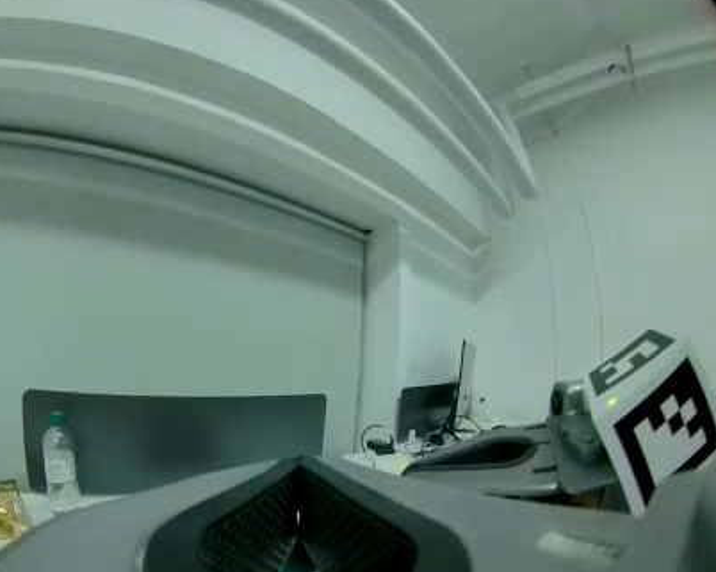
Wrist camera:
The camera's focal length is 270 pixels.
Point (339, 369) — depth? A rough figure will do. 122 centimeters
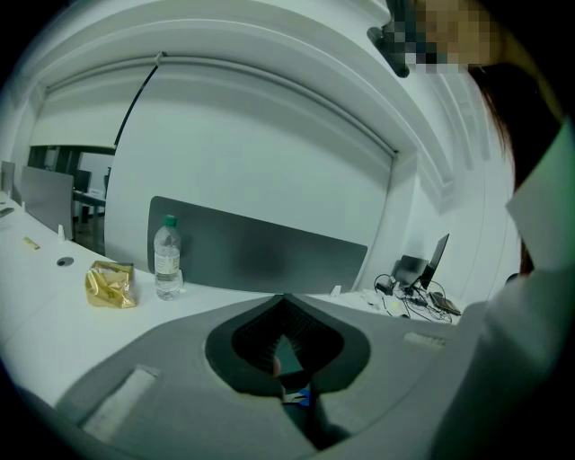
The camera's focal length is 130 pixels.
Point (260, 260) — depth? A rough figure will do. 42 centimeters
